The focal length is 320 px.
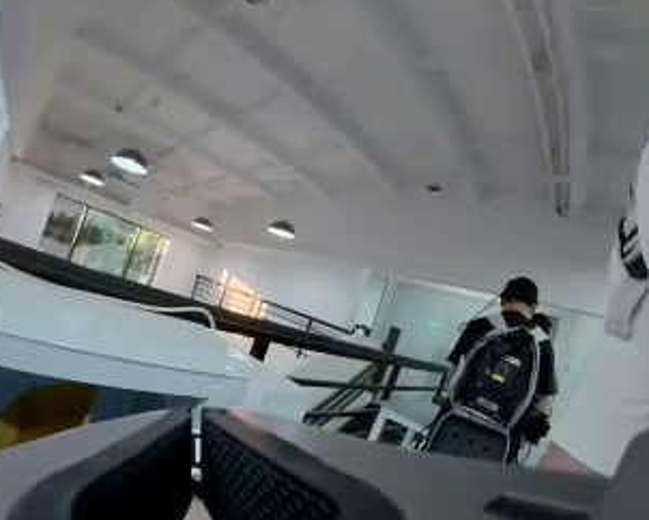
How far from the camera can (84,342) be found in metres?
0.246

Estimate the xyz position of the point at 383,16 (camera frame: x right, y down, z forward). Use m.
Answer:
(0.677, -2.120, 2.619)

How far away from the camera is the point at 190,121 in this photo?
4.887 meters

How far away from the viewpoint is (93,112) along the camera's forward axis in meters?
4.732

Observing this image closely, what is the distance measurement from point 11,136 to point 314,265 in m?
5.853

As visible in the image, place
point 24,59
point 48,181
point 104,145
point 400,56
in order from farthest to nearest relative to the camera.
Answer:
point 104,145, point 48,181, point 400,56, point 24,59

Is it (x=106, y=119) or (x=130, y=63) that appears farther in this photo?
(x=106, y=119)

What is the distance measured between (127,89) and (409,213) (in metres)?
5.216

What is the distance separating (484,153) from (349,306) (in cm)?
339.7

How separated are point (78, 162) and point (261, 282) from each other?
179.09 inches

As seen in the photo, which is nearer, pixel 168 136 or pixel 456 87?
pixel 456 87

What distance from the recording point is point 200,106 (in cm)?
431.0

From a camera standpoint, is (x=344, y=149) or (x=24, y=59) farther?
(x=344, y=149)

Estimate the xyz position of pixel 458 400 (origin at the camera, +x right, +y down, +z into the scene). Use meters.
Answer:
(0.607, 0.594, 1.419)

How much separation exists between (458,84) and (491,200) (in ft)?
8.667

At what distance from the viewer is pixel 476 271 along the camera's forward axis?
206.50 inches

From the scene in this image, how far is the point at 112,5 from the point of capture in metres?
2.535

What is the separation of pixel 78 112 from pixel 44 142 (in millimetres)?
956

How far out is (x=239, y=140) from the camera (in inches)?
212.22

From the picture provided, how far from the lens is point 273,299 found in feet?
21.224

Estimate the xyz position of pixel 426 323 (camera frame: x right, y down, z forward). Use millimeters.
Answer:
(2024, 1221, 6670)

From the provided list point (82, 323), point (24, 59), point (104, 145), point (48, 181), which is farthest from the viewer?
point (104, 145)

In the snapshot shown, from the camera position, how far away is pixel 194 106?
441.8 cm
